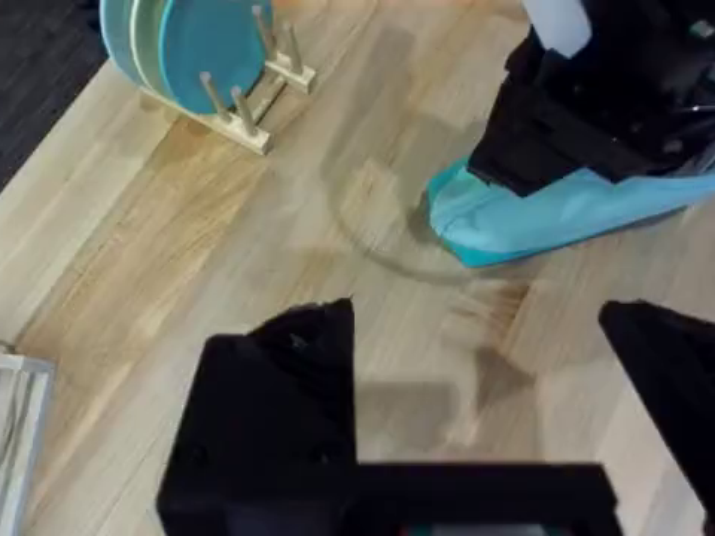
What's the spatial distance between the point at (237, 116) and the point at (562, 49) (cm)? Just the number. 27.9
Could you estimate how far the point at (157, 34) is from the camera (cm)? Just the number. 35.3
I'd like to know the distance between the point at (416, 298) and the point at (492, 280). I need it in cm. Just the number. 6.0
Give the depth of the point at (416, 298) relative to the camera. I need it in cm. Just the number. 41.2
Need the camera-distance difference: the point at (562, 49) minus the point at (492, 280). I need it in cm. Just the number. -18.7
